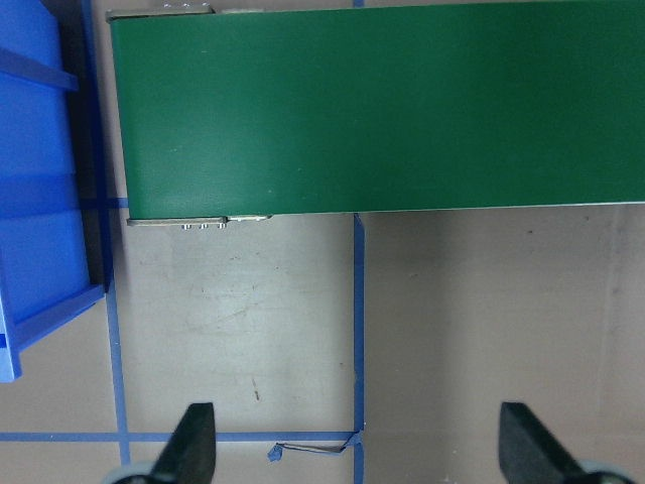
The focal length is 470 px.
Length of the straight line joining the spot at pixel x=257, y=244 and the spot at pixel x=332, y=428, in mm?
202 mm

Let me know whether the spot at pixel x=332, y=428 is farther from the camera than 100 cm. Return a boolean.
false

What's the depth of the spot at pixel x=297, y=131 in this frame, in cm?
36.1 cm

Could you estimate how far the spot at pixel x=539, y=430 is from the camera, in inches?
4.9 in

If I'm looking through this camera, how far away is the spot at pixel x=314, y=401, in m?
0.471 m

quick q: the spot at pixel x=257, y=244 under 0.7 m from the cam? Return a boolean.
true

